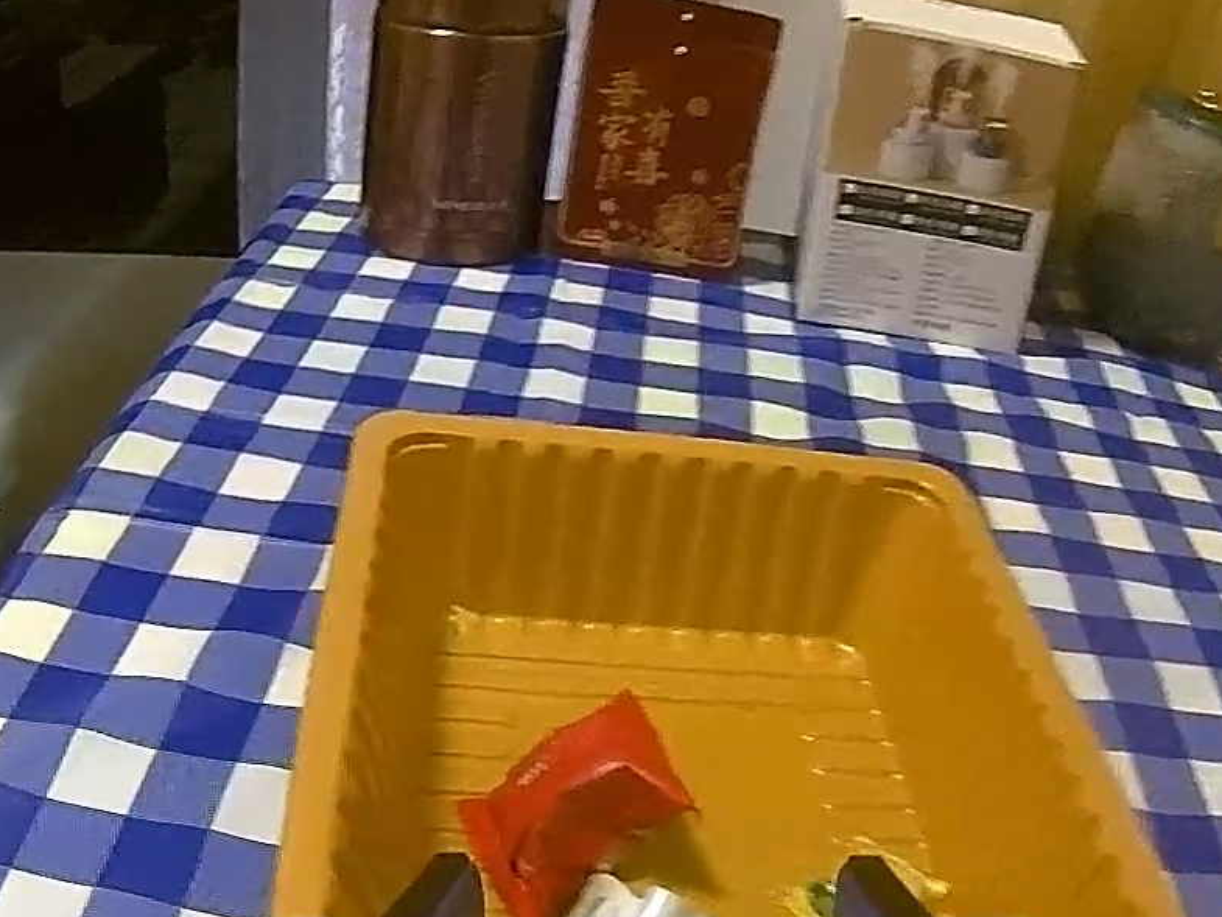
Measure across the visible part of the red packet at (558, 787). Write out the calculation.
Physical span: about 3.8 cm
Edge pixels: (530, 749), (610, 859)
Span in the image = sqrt((610 - 530)^2 + (859 - 749)^2) = 136 px
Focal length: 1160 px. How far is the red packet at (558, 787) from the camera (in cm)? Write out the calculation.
Depth = focal length * physical span / span in the image = 1160 * 3.8 / 136 = 32.4 cm
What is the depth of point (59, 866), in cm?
29.3
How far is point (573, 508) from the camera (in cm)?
39.7
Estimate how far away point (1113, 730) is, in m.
0.41
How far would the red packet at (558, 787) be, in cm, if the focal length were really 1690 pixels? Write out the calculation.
Depth = focal length * physical span / span in the image = 1690 * 3.8 / 136 = 47.2 cm
